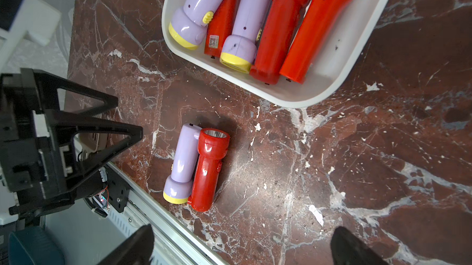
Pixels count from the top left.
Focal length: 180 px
(1) After turning the picture upside down, would the lilac flashlight at [238, 50] end up nearer the top edge than the red flashlight at [213, 139]?
Solution: no
(2) Would the white storage box at [327, 73] be on the left or right hand side of a person looking over the camera's shoulder?
Solution: right
(3) Reading the picture as a north-up map, is the red flashlight at [213, 139] further south than the lilac flashlight at [238, 50]?
Solution: yes
